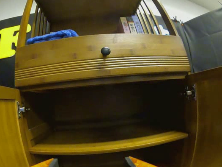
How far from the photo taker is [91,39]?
1.238 ft

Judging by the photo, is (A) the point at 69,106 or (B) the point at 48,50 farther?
(A) the point at 69,106

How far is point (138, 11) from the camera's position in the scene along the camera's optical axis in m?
0.724

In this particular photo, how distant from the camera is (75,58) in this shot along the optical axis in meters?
0.361

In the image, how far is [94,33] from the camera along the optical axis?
795mm

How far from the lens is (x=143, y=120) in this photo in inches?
28.78

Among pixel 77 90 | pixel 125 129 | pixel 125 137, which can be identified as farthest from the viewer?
pixel 77 90

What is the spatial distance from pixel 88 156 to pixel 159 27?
862 millimetres

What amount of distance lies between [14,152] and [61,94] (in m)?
0.469

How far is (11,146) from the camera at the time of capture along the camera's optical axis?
0.229 metres

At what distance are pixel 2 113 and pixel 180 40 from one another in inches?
23.06

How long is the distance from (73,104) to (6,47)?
26.50 inches

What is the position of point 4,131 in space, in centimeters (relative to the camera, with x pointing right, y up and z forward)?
(-24.2, -12.0, 22.0)

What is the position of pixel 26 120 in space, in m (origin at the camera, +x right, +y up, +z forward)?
(-0.268, -0.131, 0.355)

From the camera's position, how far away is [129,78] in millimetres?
379

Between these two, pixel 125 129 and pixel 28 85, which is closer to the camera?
pixel 28 85

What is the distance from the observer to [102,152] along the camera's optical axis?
1.111 feet

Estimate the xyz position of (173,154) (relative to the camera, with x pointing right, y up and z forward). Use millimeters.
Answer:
(276, -319, 446)

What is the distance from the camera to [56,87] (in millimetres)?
357

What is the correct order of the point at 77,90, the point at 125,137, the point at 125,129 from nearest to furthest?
the point at 125,137 → the point at 125,129 → the point at 77,90

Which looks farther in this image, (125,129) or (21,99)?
(125,129)

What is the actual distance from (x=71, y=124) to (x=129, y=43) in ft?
1.803

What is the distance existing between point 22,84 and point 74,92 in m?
0.380
